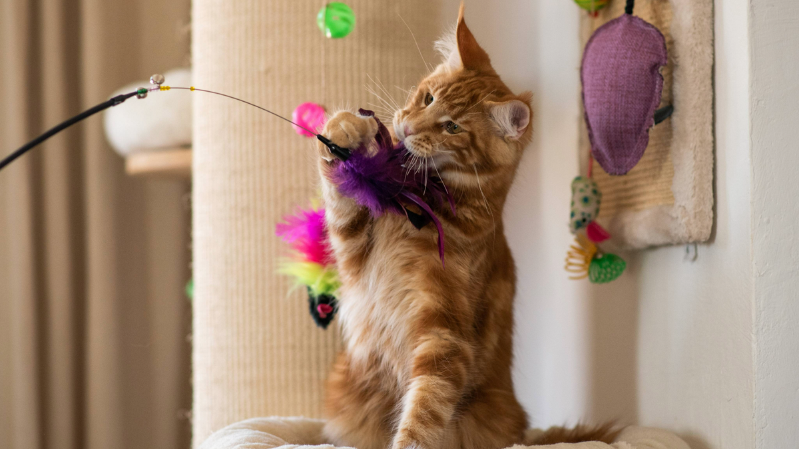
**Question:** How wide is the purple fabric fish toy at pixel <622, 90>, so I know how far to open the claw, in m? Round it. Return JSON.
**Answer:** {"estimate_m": 0.08}

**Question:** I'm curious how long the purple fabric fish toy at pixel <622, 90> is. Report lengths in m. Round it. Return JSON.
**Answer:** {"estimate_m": 0.17}

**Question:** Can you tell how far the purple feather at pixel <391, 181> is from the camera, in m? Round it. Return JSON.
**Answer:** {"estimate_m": 0.80}

